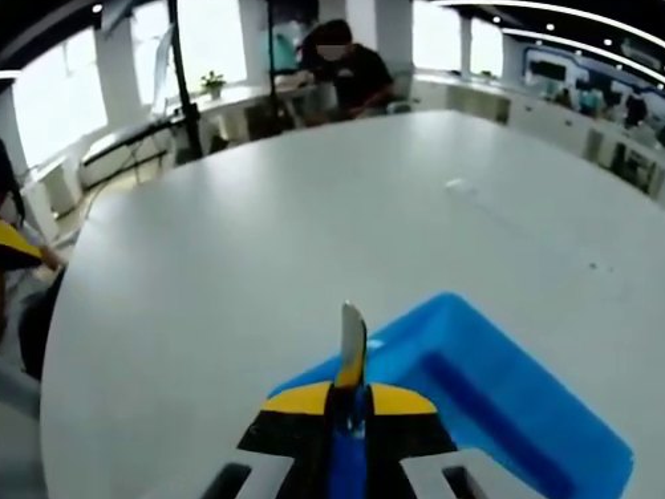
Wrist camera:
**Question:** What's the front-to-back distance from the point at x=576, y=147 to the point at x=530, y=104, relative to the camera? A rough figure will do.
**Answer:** 229 mm farther.

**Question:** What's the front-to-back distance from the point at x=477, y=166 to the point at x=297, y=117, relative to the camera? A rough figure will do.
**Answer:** 1586 mm farther.

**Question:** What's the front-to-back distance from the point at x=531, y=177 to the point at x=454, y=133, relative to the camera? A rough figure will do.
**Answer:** 216 mm farther.

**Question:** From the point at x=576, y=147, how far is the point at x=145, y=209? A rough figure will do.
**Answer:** Estimated: 2610 mm.

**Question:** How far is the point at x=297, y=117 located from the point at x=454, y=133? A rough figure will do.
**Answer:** Roughly 1696 mm in a straight line.

